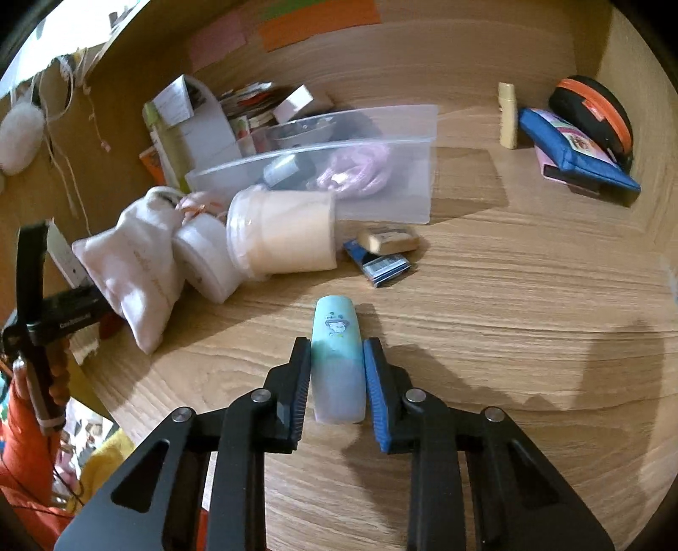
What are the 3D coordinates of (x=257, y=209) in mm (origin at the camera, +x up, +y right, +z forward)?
(46, -48, 155)

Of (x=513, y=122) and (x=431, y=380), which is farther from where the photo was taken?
(x=513, y=122)

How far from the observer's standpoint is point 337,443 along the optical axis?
0.336ft

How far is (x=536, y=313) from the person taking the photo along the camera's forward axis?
118 millimetres

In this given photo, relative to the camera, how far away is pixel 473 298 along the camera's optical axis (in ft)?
0.46

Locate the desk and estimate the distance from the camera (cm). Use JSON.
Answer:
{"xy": [508, 296], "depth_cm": 13.2}

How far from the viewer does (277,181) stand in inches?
8.61

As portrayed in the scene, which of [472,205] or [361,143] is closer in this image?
[361,143]

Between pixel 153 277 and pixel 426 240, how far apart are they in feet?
0.65

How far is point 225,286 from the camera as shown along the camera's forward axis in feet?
0.56

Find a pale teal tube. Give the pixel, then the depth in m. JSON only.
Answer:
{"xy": [337, 360], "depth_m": 0.105}

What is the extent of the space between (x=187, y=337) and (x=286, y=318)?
0.08m

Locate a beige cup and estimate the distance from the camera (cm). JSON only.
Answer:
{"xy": [288, 231], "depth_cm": 15.3}

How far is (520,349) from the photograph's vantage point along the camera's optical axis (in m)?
0.11

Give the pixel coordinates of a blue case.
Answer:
(576, 148)

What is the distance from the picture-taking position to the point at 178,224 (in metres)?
0.17

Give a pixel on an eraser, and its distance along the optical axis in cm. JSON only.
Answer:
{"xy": [388, 239], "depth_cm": 16.5}

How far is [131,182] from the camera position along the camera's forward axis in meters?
0.37

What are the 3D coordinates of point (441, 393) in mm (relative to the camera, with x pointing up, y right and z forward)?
(-52, 50, 107)

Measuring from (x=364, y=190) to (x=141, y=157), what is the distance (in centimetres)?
48.1

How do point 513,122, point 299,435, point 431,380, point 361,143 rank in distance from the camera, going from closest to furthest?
point 299,435, point 431,380, point 361,143, point 513,122

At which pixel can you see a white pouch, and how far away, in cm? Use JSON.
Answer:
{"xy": [135, 263], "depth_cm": 13.8}

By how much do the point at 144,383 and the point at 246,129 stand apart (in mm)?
368
